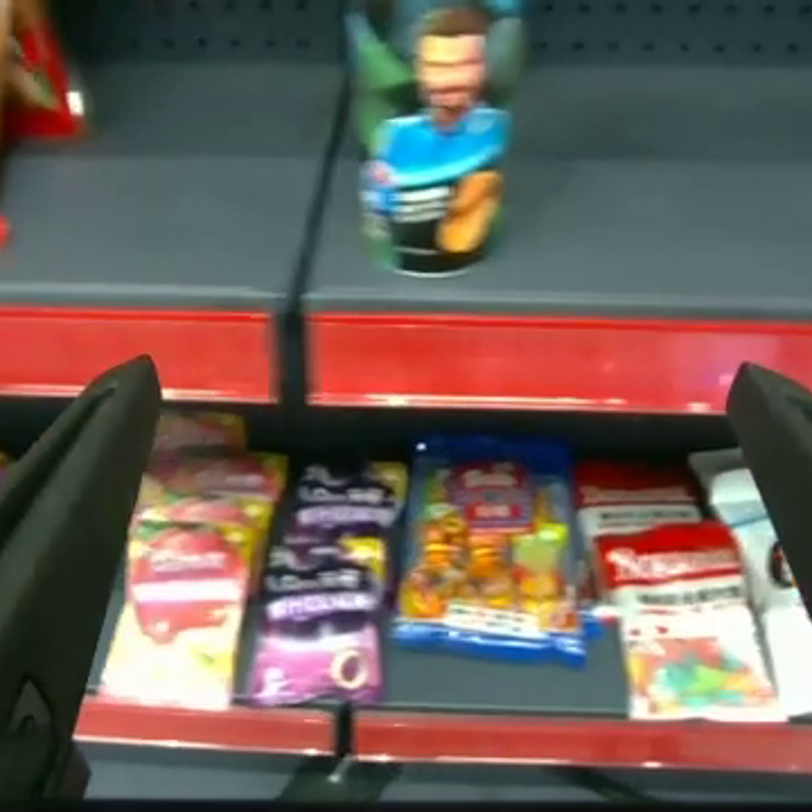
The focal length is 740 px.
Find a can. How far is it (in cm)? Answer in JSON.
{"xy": [436, 48], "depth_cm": 26.6}
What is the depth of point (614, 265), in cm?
33.4
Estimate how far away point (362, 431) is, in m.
0.775
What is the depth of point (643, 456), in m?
0.780
